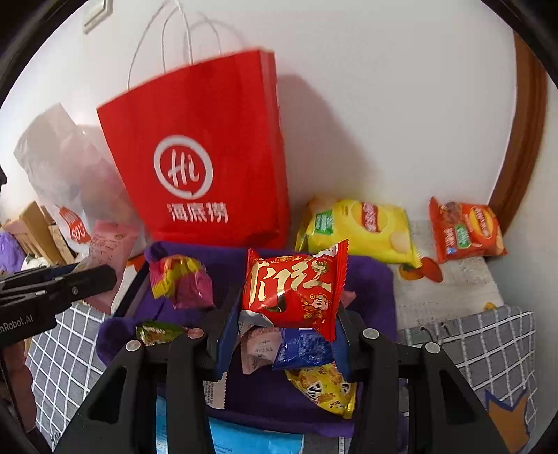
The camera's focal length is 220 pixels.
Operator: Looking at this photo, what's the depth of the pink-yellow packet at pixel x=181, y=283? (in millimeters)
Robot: 223mm
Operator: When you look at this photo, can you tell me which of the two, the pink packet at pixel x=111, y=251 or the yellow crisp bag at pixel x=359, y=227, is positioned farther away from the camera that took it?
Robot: The yellow crisp bag
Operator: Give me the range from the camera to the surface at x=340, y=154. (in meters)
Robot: 0.308m
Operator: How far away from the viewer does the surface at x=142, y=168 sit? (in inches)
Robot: 8.9in
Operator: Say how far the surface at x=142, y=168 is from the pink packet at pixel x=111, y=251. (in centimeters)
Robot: 15.5cm
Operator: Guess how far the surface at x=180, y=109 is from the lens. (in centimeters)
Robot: 17.1cm
